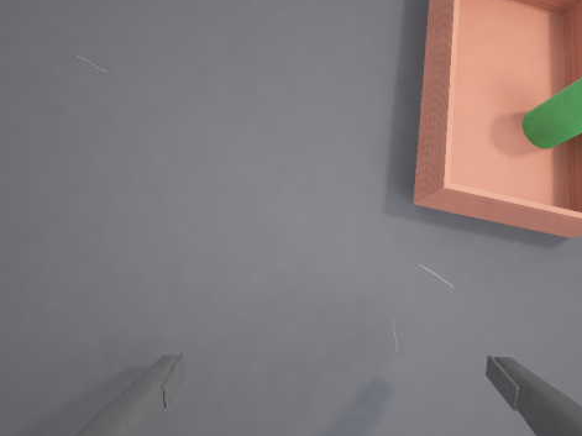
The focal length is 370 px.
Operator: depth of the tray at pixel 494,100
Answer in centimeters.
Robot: The tray at pixel 494,100 sits about 19.6 centimeters away.
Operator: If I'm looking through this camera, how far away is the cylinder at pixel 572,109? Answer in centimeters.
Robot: Approximately 16.8 centimeters.
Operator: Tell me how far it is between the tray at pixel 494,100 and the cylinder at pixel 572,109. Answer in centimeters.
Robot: It comes to 3.7 centimeters.
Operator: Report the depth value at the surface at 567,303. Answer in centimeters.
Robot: The surface at 567,303 sits about 17.8 centimeters away.
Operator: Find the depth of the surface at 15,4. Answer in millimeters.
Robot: It's about 166 millimeters away.
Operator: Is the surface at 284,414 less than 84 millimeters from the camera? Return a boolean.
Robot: False
